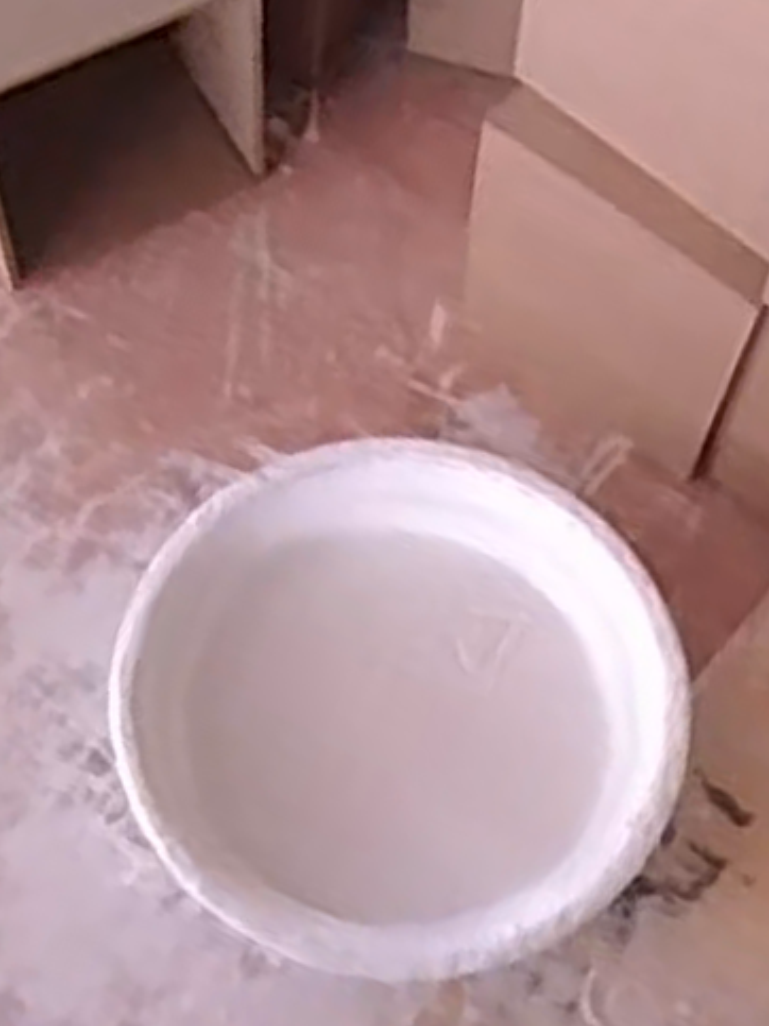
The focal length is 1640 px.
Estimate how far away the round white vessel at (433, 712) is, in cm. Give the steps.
Opposite edges: (105, 712), (692, 712)
Actual size ~ 18.8 cm
Size in the image = 692 - 105 = 587 px
Distance = focal length * actual size / size in the image = 1640 * 18.8 / 587 = 52.5 cm
